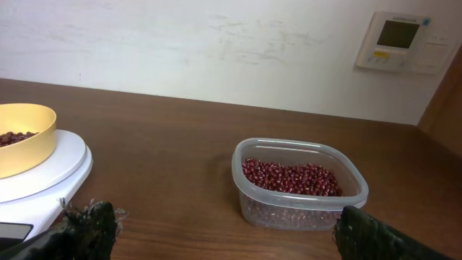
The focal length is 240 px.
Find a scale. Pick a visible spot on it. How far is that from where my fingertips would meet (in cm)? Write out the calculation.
Where the fingertips would meet: pixel (228, 215), depth ≈ 9.5 cm
Scale: pixel (32, 190), depth ≈ 26.2 cm
Forward = object depth - fingertip depth = 26.2 - 9.5 = 16.7 cm
Right of the fingertips ≈ -22.1 cm
Down from the fingertips ≈ 3.4 cm
Distance = √(forward² + right² + down²) = √(16.7² + (-22.1)² + 3.4²) = 27.9 cm
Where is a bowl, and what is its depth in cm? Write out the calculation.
Location: (275, 209)
Opposite edges: (234, 180), (368, 191)
Apparent span = √((368 - 234)² + (191 - 180)²) = 134 px
Real span ≈ 15.5 cm
Depth = focal length × real span / apparent span = 240 × 15.5 / 134 = 27.8 cm
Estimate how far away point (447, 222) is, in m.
0.345
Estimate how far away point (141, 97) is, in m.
0.595
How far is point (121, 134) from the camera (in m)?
0.438
